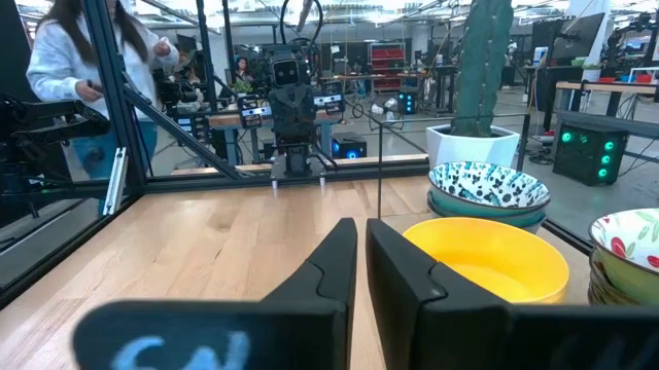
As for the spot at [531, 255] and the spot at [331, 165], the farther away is the spot at [331, 165].
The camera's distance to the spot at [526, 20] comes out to 3802 millimeters.
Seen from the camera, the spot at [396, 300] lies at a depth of 77 millimeters.
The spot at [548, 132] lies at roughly 3372 millimeters from the camera.
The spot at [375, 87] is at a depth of 4510 millimeters.
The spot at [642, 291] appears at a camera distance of 192 millimeters.
